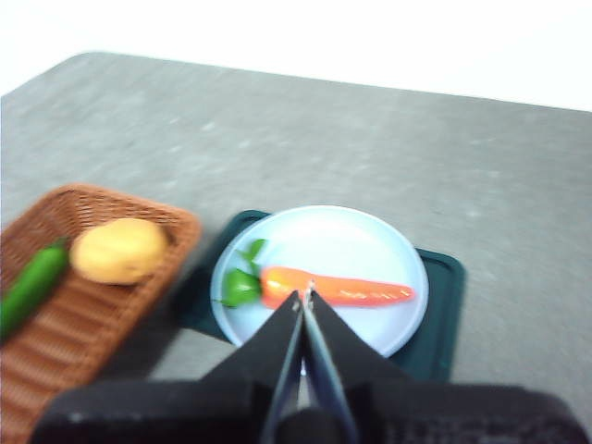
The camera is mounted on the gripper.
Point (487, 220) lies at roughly 48 cm from the camera.
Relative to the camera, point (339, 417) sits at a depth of 8 cm.
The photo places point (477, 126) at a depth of 62 cm.
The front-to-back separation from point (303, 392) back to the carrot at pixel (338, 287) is 10 cm.
